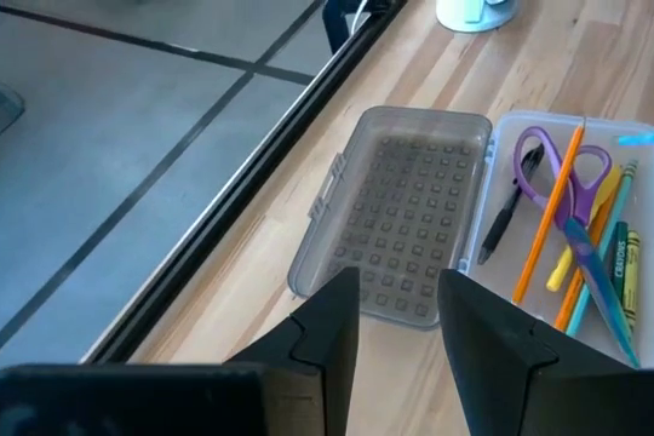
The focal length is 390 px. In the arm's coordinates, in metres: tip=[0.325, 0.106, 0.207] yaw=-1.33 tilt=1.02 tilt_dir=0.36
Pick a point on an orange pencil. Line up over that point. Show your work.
Orange pencil: at (550, 207)
Going straight down, the gripper lands at: (442, 428)
Gap right in the image ≈ 0.102 m
Gap up in the image ≈ 0.147 m
Image right, in the arm's axes = (cos(yaw), sin(yaw)) = (cos(-1.33), sin(-1.33)) = (0.238, -0.971)
Image up, in the arm's axes = (-sin(yaw), cos(yaw)) = (0.971, 0.238)
Move = gap right × image right + gap up × image up = 0.102 × (0.238, -0.971) + 0.147 × (0.971, 0.238) = (0.167, -0.064) m
Goal = tip + move = (0.325, 0.106) + (0.167, -0.064) = (0.492, 0.042) m
Length of the move = √(0.167² + (-0.064)²) = 0.179 m
Lined up before the move (within 0.02 m)? 0.179 ≥ 0.02, so no
